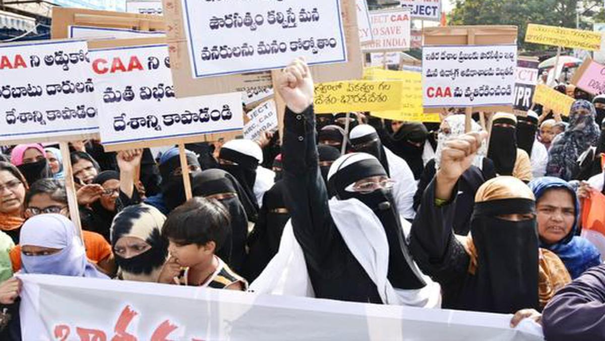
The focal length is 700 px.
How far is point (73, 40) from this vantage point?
3.45m

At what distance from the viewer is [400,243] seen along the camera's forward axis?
2.57 metres

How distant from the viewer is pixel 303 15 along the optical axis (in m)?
2.91

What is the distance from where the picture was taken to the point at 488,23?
44969 millimetres

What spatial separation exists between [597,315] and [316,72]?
1536mm

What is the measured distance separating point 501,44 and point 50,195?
313 cm

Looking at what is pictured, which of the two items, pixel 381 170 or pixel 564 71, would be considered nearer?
pixel 381 170

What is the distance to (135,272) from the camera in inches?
115

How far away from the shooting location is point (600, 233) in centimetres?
360

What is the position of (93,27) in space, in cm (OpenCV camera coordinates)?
(-111, -76, 373)

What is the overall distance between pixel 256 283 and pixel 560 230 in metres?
1.37

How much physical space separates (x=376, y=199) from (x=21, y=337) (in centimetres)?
150

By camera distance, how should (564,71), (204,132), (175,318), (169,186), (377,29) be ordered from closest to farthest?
(175,318), (204,132), (169,186), (377,29), (564,71)

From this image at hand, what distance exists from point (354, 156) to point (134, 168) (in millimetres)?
2034

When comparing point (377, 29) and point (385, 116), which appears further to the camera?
point (377, 29)

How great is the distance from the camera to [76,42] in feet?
11.3

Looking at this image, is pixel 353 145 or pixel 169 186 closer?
pixel 169 186

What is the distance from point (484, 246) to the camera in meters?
2.50

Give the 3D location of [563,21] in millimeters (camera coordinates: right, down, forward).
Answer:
(17131, -9714, 46000)

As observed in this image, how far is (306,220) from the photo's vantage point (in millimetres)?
2398

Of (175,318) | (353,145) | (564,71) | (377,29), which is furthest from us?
(564,71)

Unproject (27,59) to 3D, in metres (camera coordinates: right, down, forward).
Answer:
(-1.35, -0.54, 3.43)

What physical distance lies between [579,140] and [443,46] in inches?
84.8
